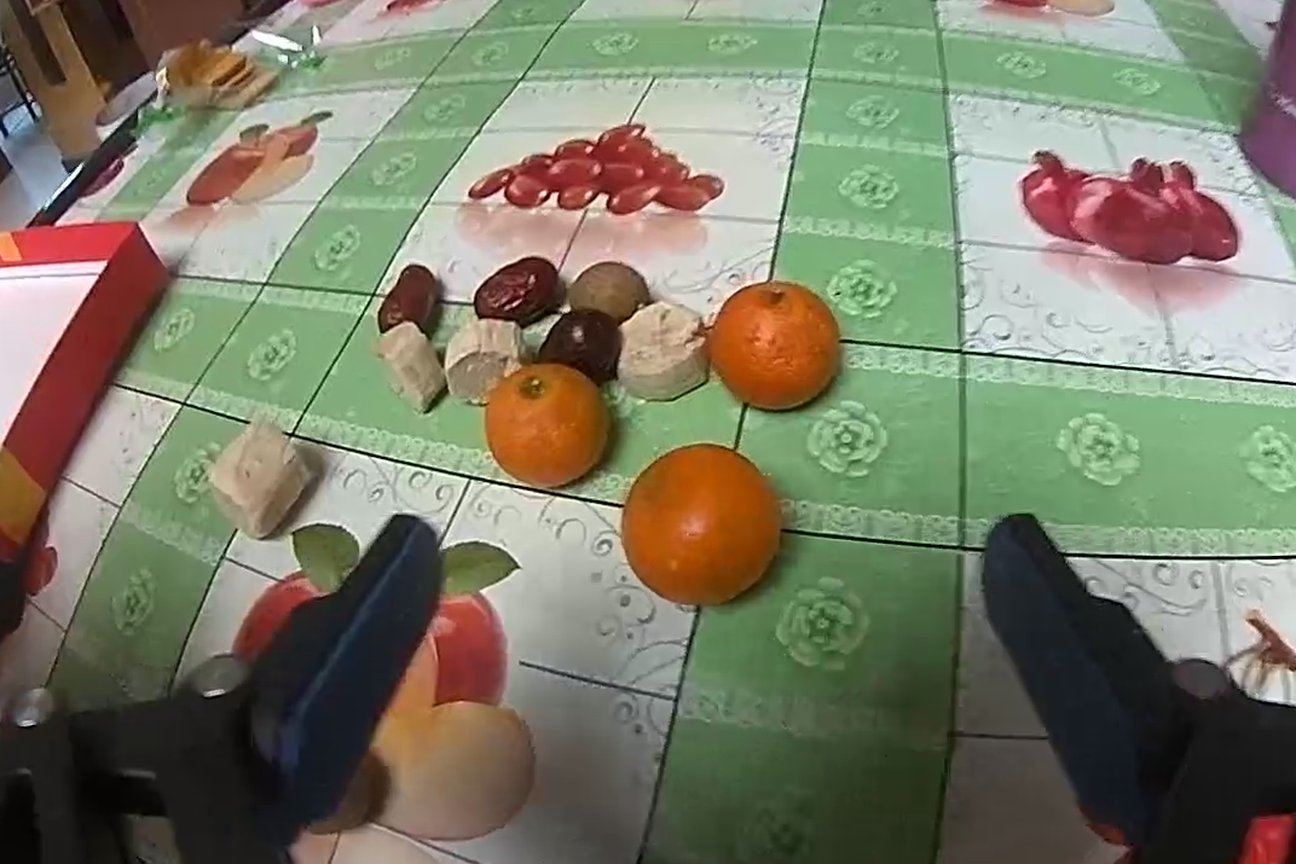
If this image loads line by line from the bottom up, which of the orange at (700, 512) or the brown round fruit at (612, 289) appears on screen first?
the orange

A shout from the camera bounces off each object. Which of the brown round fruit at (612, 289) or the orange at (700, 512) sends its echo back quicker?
the orange

